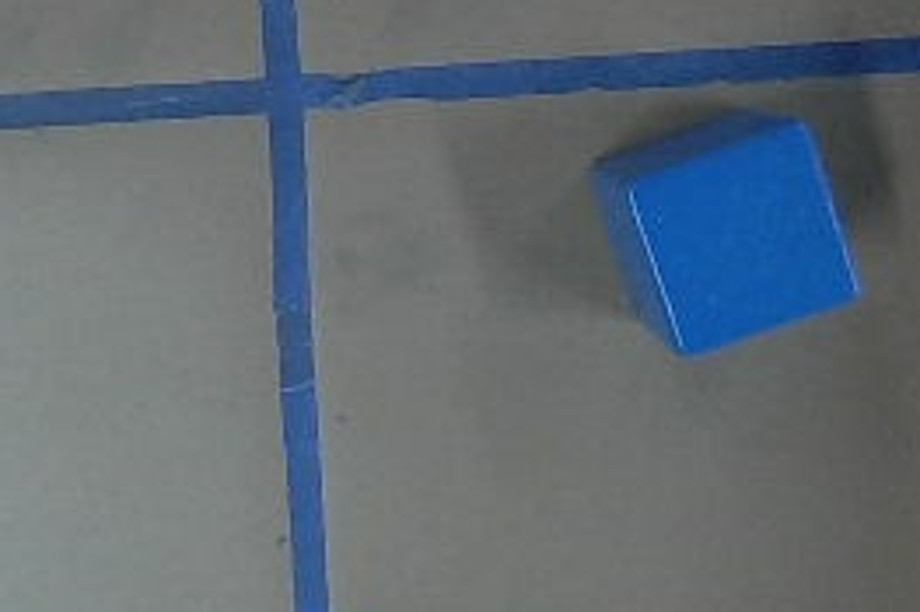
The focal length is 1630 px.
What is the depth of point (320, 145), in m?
0.457
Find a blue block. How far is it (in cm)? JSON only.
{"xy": [718, 211], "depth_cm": 41.0}
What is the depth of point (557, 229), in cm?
46.1
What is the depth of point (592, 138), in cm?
45.8
